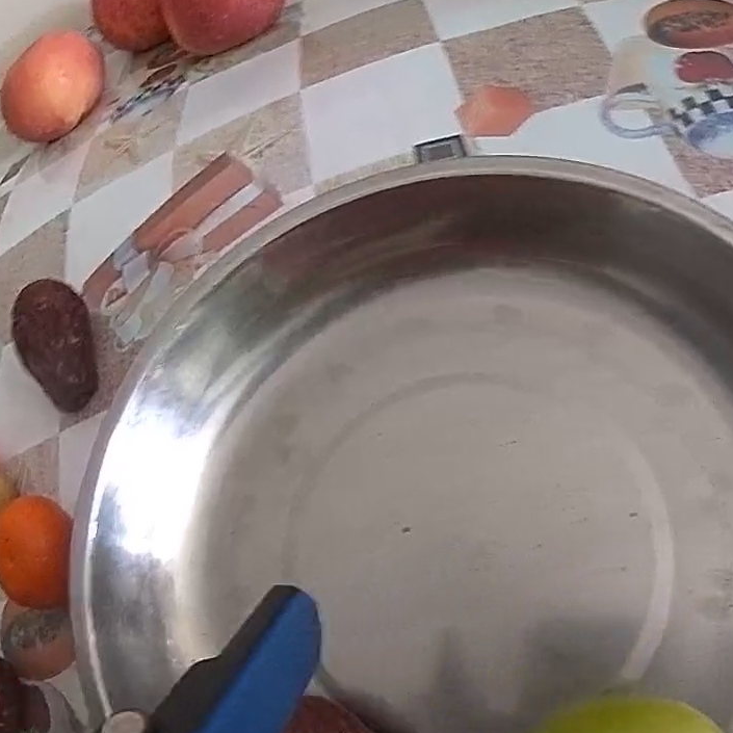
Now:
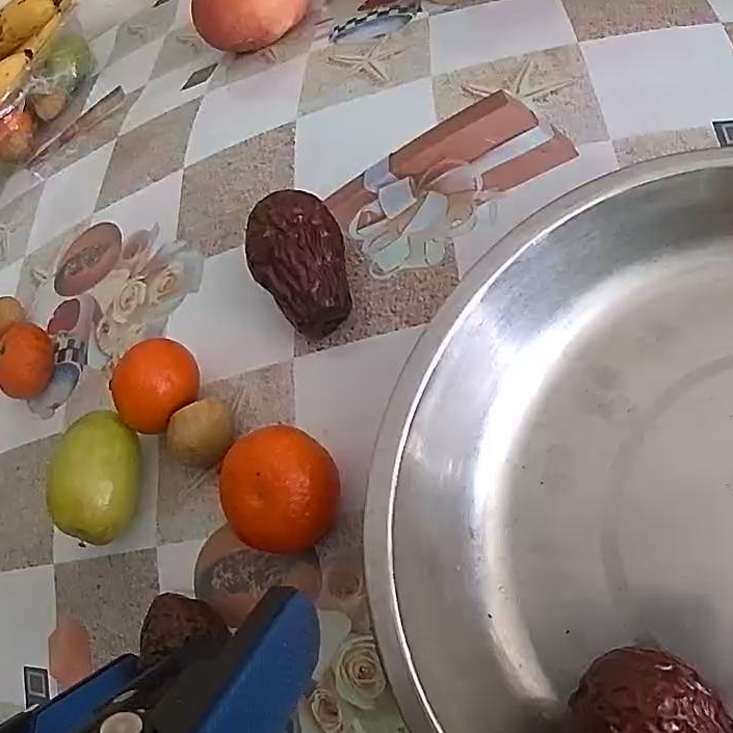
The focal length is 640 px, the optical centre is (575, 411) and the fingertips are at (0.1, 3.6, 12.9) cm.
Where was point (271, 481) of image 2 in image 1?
[17, 545]
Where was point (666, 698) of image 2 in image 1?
out of view
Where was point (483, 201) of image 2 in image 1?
[202, 264]
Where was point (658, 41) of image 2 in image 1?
[375, 73]
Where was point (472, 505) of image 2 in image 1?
[171, 559]
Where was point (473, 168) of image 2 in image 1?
[196, 234]
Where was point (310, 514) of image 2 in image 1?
[52, 573]
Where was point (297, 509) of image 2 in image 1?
[40, 570]
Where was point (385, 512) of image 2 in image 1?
[82, 574]
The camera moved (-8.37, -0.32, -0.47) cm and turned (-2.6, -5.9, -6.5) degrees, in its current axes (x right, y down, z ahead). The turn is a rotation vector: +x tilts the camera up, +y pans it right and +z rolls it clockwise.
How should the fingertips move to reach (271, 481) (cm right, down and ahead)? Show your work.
Match in image 1: (17, 545)
Lens distortion: too large to triangulate
Depth by eye ≈ 17.4 cm
Right of the camera ≈ -9.0 cm
Down from the camera ≈ 2.1 cm
From the fingertips = (right, down, depth) - fingertips = (-9.0, 2.1, 17.4) - (0.1, 3.6, 12.9) = (-9.1, -1.5, 4.5) cm
If I closed now, would that point be between the fingertips? no
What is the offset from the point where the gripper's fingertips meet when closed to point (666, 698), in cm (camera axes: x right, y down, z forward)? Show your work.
Match in image 1: out of view, so can't triangulate
Depth by eye ≈ 14.9 cm
Right of the camera ≈ 2.3 cm
Down from the camera ≈ 7.2 cm
From the fingertips = (right, down, depth) - fingertips = (2.3, 7.2, 14.9) - (0.1, 3.6, 12.9) = (2.2, 3.6, 2.0) cm
If I closed now, would that point be between the fingertips? no
